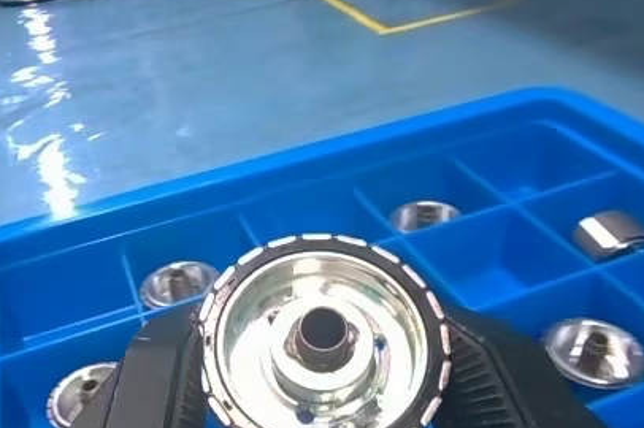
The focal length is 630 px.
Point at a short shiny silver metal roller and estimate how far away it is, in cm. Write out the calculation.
Position in the image: (321, 357)
Opposite edges: (204, 373), (449, 357)
Size in the image = √((449 - 204)² + (373 - 357)²) = 246 px
Actual size ≈ 3.3 cm
Distance from the camera = focal length · actual size / size in the image = 630 · 3.3 / 246 = 8.5 cm
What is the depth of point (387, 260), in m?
0.092
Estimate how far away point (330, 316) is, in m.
0.086
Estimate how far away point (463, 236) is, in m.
0.249
